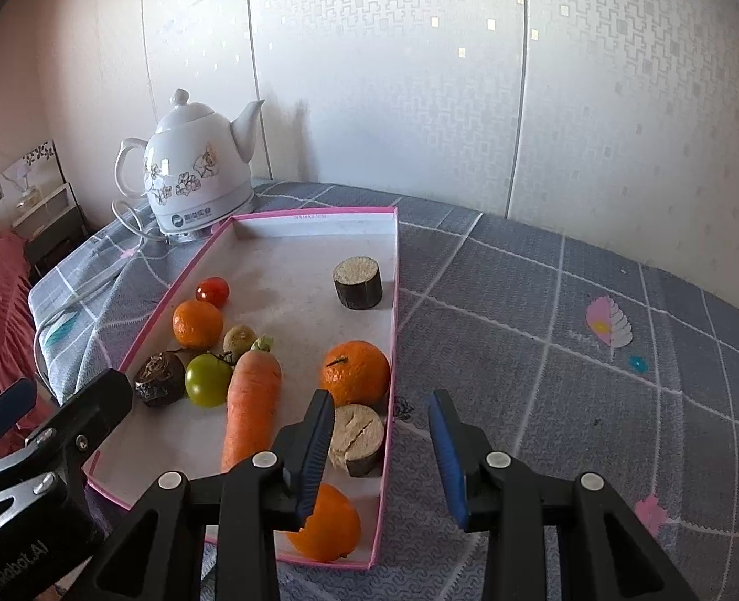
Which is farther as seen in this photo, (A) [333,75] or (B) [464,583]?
(A) [333,75]

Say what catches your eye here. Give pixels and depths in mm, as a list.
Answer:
- carrot (250,402): 163 mm

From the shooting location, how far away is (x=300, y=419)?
0.18 meters

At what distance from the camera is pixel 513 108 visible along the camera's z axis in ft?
0.94

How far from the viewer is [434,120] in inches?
13.43

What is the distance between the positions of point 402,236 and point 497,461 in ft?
0.93

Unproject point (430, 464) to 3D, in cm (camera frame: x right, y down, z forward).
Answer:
(3.3, 8.9, 15.7)

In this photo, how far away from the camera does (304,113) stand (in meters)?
0.42

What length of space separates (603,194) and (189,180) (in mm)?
486

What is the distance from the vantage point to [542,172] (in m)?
0.31

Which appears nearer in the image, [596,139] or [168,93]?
[596,139]

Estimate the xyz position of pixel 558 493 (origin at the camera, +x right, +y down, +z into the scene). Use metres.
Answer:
(0.048, 0.049, 0.061)

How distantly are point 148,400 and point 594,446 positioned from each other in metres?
0.29

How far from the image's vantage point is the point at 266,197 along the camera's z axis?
452mm

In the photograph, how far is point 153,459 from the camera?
15.6 cm

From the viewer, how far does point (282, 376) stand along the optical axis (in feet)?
0.68

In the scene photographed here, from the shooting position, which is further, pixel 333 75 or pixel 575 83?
pixel 333 75

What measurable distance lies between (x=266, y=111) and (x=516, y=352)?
1.636ft
